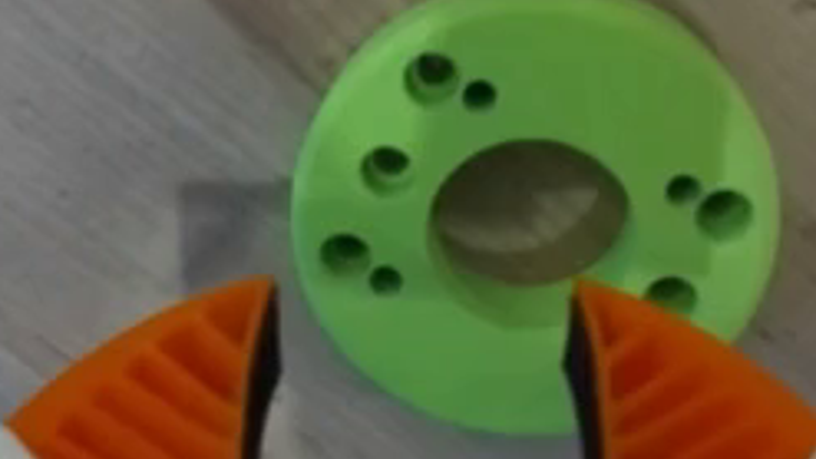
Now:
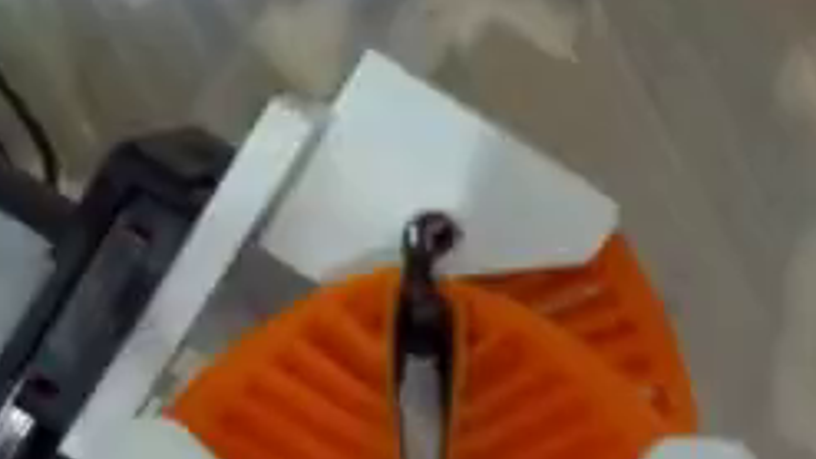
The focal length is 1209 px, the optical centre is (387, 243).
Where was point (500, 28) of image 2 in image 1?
out of view
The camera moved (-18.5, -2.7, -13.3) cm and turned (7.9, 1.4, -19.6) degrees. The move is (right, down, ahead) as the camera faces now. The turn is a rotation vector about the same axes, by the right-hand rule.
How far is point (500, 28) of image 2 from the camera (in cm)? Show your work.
Match in image 1: out of view, so can't triangulate
Depth by eye ~ 37.1 cm
